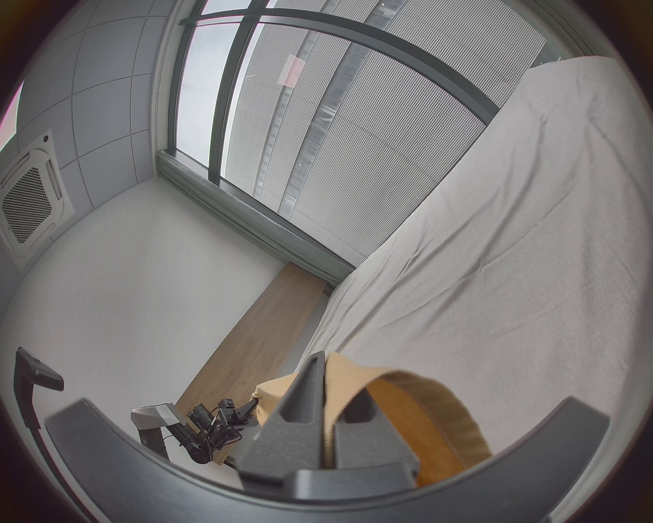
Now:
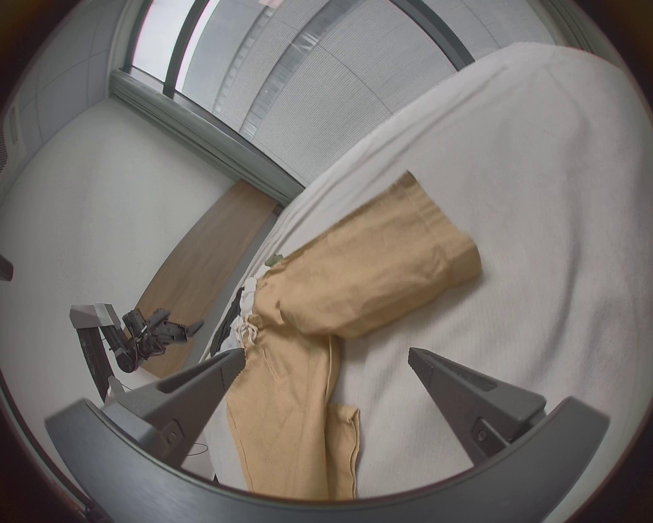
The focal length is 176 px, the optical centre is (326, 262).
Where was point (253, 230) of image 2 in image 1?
[305, 313]
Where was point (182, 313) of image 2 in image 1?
[235, 399]
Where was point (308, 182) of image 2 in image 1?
[356, 262]
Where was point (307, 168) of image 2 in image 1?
[351, 245]
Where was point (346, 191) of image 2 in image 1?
[412, 305]
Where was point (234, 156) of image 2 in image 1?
[282, 241]
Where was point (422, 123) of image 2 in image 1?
[484, 218]
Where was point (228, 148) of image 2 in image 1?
[275, 235]
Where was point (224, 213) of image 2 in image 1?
[276, 298]
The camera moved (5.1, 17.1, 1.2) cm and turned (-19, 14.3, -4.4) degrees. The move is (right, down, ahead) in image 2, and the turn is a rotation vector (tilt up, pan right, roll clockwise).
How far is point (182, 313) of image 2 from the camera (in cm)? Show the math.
In image 1: (235, 399)
Lens distortion: too large to triangulate
Depth by eye ≈ 80.9 cm
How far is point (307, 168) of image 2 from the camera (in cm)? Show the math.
In image 1: (351, 245)
Lens distortion: too large to triangulate
Depth by eye ≈ 125.2 cm
